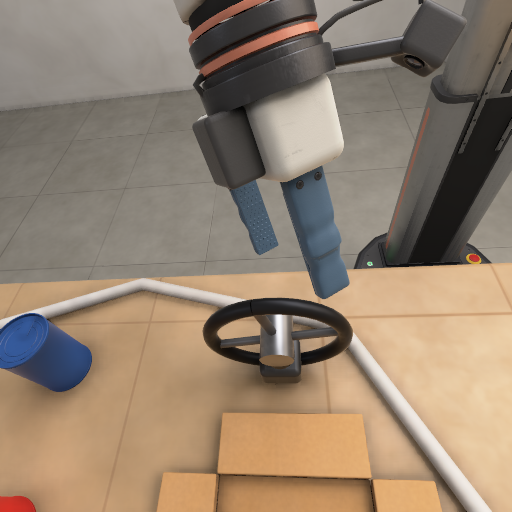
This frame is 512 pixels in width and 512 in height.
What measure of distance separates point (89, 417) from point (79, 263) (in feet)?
4.933

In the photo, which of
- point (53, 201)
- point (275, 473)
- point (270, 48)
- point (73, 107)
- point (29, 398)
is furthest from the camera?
point (73, 107)

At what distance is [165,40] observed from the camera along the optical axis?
245.0cm

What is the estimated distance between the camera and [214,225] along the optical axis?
176.5 cm

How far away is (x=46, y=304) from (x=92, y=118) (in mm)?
2639

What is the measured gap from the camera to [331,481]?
1.119 ft

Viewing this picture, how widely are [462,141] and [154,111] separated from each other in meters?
2.410

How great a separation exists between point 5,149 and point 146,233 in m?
1.689

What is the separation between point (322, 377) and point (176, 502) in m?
0.207

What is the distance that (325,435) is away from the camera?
1.163 feet

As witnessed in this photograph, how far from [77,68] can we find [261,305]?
316.7 centimetres

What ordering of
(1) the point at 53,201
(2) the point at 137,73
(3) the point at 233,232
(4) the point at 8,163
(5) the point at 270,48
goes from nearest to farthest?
(5) the point at 270,48 < (3) the point at 233,232 < (1) the point at 53,201 < (4) the point at 8,163 < (2) the point at 137,73

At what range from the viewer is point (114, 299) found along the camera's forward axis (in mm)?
518

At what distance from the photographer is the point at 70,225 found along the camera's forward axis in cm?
191.0

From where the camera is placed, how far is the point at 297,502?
0.334 metres

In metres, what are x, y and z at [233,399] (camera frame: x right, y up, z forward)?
(-0.028, -0.179, 0.405)

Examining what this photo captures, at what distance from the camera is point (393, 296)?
461 millimetres

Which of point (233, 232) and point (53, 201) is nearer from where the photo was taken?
point (233, 232)

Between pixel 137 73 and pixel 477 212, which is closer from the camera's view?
pixel 477 212

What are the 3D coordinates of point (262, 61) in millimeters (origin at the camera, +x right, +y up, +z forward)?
(3, 83, 138)

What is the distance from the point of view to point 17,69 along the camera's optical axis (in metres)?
2.655

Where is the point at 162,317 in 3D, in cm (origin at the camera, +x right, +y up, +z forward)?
(-14.0, -9.2, 48.7)
